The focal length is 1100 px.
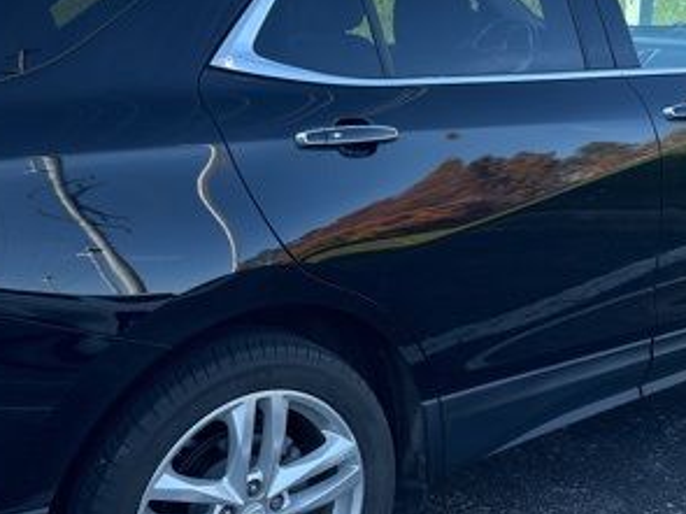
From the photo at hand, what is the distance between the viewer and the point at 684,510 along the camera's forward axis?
10.7ft

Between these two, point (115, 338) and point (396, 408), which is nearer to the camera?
point (115, 338)

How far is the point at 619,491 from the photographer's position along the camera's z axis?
11.1 feet

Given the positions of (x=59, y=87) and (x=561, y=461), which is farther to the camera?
(x=561, y=461)

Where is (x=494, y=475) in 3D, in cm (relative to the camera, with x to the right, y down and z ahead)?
(48, 68, 350)

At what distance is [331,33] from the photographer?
2.55 metres

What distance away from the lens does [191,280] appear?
87.3 inches

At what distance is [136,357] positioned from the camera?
2.19m

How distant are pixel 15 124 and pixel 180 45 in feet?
1.32

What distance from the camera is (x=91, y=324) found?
2.13m

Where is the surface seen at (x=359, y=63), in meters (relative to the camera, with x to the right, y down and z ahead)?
(0.04, -0.45, 2.56)

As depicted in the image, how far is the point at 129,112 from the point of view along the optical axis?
2.22m

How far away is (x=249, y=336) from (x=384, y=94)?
25.5 inches

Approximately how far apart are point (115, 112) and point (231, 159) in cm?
25

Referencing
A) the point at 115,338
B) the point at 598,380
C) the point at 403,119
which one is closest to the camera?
the point at 115,338

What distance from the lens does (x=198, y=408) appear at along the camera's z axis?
2.29 metres

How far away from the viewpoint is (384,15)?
8.84 feet

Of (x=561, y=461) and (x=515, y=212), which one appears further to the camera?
(x=561, y=461)

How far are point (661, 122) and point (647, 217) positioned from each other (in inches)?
10.6

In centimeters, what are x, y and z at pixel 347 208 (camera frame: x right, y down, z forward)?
(1, -11, 243)

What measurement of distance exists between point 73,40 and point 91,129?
21 cm

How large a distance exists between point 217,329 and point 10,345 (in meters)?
0.44

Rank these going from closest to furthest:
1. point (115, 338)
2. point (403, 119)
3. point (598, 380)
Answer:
point (115, 338) → point (403, 119) → point (598, 380)
